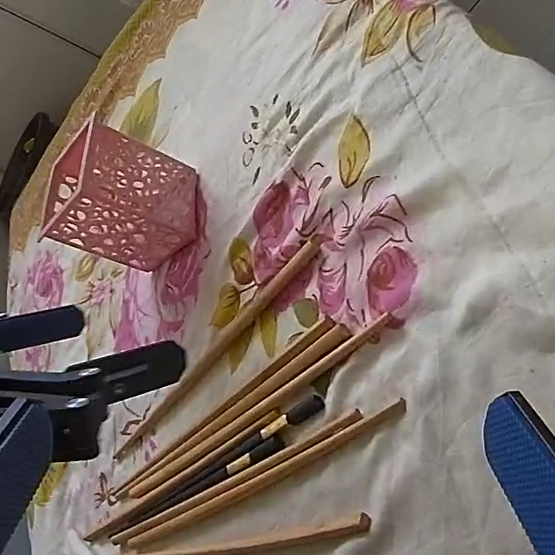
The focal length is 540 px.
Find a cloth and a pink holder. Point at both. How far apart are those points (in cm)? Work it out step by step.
Cloth: at (333, 102), depth ≈ 33.2 cm
Pink holder: at (120, 201), depth ≈ 36.8 cm
Offset across the image ≈ 15.7 cm
Depth offset = 36.8 - 33.2 = 3.6 cm
Straight-line distance = √(offset across the image² + depth offset²) = √(15.7² + 3.6²) = 16.1 cm
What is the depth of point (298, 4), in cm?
40.7
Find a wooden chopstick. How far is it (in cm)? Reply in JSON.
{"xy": [305, 256], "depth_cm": 30.2}
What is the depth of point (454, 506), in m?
0.191
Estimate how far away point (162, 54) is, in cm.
58.4
